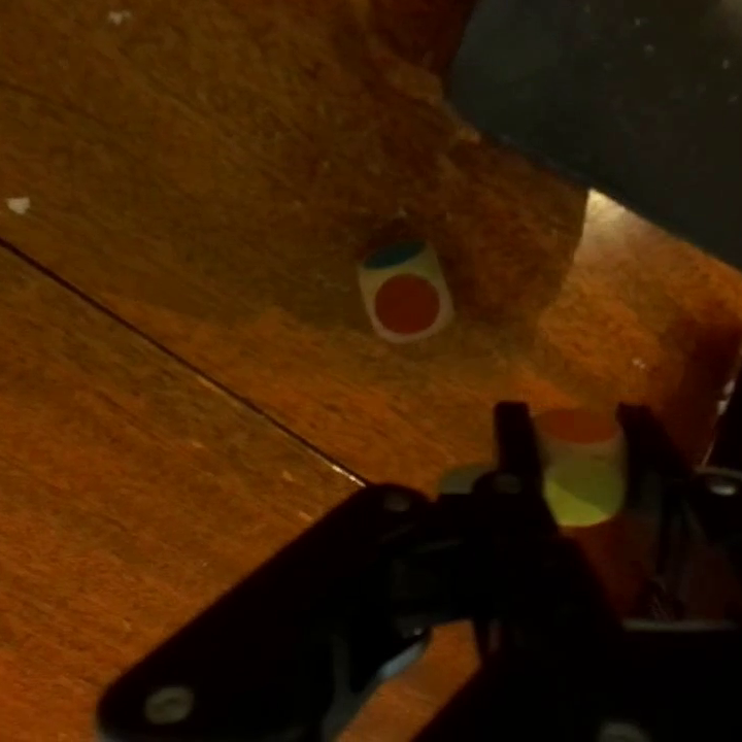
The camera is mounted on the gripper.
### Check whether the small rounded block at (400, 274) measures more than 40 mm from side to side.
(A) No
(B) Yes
A

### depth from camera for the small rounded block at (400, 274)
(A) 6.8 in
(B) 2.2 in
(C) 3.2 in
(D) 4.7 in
A

